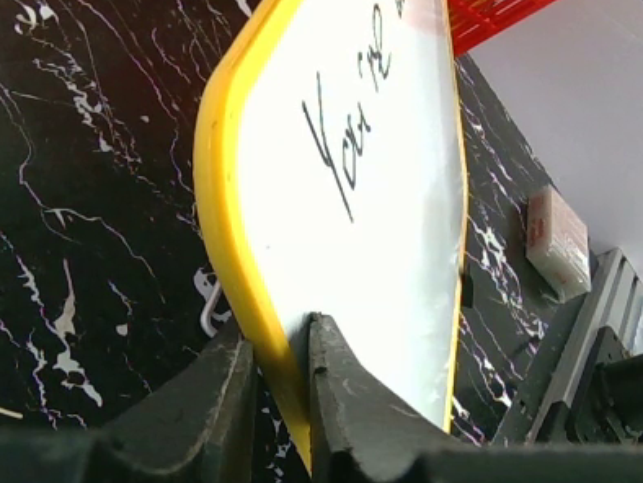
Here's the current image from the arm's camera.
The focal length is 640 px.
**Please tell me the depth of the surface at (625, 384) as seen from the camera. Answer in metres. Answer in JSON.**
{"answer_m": 0.564}

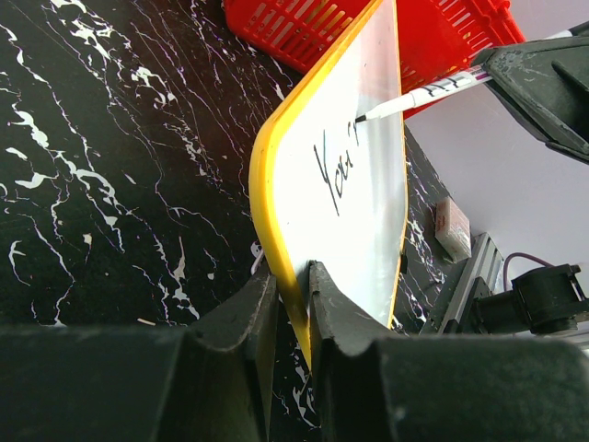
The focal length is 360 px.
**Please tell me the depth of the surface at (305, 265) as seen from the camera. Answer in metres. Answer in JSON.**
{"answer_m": 0.138}

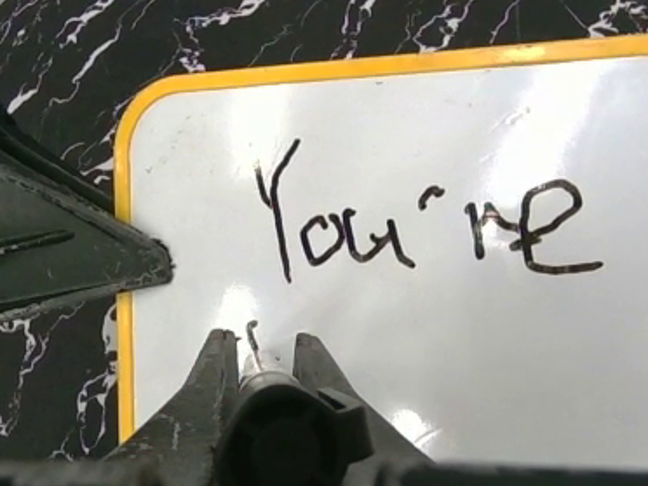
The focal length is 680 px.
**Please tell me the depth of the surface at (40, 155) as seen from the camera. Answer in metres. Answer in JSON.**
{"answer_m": 0.242}

